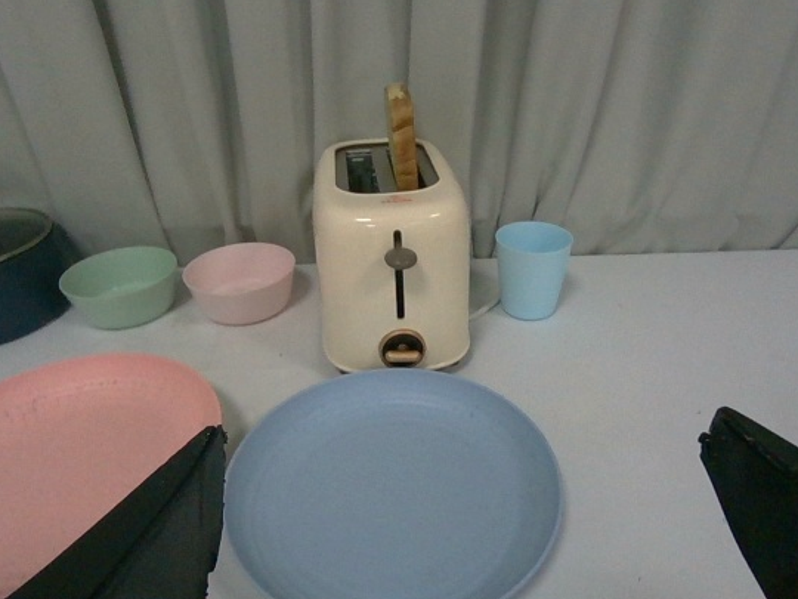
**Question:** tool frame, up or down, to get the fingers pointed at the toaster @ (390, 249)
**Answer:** Down

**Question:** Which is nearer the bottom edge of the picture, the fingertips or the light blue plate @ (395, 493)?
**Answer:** The light blue plate @ (395, 493)

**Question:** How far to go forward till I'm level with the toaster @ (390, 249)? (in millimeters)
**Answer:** 337 mm

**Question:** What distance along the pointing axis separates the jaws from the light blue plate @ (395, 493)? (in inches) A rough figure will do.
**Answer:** 8 in

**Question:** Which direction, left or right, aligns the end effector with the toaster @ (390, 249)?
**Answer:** Left

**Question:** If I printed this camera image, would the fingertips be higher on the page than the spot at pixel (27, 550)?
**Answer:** Yes

